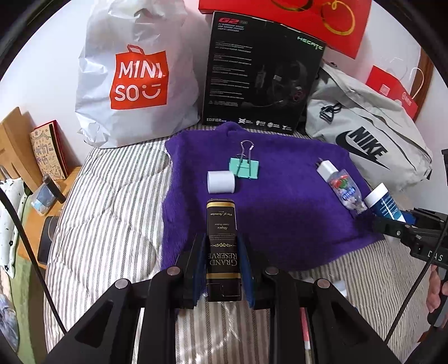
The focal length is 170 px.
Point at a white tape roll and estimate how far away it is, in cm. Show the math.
Location: (221, 182)
Opposite edges: (207, 182), (235, 181)
Span in the image = sqrt((235 - 207)^2 + (182 - 181)^2) = 28 px
Actual span ≈ 3.4 cm
Depth = focal length * actual span / span in the image = 170 * 3.4 / 28 = 20.6 cm
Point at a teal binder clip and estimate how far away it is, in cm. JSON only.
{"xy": [244, 168], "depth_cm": 24.3}
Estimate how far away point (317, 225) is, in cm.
21.4
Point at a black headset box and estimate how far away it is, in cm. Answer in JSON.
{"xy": [260, 76], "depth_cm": 24.8}
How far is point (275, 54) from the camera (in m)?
0.211
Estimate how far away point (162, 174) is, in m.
0.243
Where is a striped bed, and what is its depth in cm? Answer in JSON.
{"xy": [106, 224], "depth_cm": 18.4}
